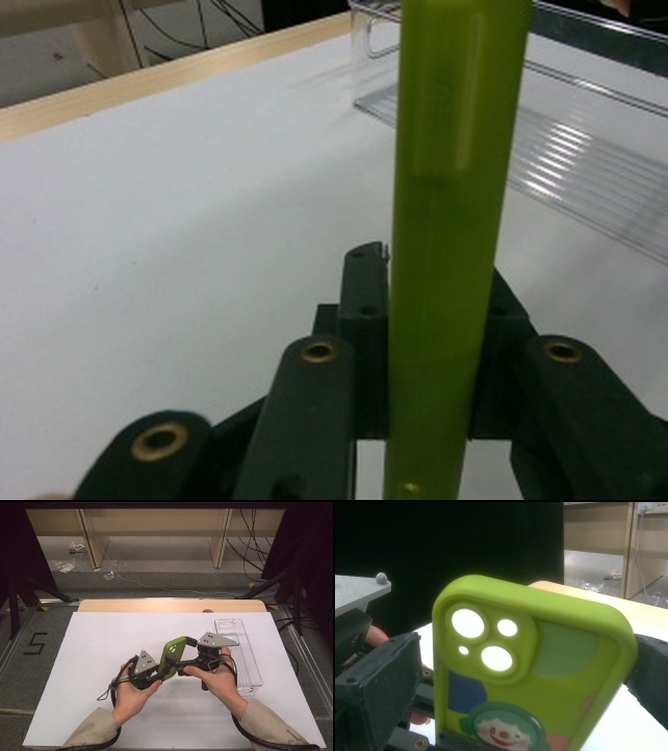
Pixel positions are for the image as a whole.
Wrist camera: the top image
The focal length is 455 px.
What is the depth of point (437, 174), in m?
0.061
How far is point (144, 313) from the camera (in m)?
0.202
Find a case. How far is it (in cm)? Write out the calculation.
Pixel: (449, 240)
Edges: (394, 246), (496, 251)
Apparent size = √((496 - 394)² + (251 - 246)²) = 102 px
Actual size ≈ 1.5 cm
Distance from the camera = focal length × actual size / apparent size = 455 × 1.5 / 102 = 6.7 cm
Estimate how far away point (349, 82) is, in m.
0.371
